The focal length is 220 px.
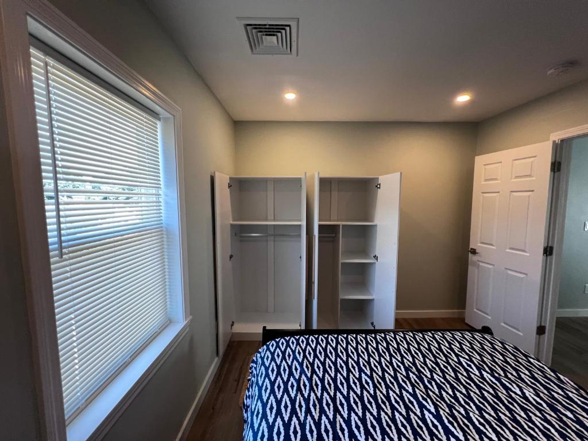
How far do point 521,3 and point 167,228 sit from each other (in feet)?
7.44

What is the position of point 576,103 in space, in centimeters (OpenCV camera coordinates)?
(234, -97, 183)

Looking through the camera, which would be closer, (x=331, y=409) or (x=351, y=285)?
(x=331, y=409)

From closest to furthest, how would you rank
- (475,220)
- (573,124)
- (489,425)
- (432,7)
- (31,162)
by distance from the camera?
(31,162), (489,425), (432,7), (573,124), (475,220)

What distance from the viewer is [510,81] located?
1803 millimetres

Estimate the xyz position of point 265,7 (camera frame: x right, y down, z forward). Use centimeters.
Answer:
(-15, -108, 112)

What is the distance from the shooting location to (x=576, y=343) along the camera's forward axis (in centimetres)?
241

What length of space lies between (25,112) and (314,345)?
1.57m

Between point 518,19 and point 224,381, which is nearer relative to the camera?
point 518,19

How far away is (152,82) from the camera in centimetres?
119

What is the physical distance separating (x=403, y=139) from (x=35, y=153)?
3.13 metres

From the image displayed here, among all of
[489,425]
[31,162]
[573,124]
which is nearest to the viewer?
[31,162]

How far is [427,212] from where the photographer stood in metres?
2.86

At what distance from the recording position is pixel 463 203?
286cm

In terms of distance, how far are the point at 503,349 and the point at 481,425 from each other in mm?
677

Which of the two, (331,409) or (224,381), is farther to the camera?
(224,381)

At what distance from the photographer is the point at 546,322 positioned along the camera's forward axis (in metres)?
2.03

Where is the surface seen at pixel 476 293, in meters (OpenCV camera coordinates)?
(2.17, 0.87, 2.63)

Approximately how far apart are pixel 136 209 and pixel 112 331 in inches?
23.6

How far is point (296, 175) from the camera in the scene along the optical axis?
2.64m

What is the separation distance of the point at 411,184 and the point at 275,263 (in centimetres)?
202

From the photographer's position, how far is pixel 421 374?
1126 mm

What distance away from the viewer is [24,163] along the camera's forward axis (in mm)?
620
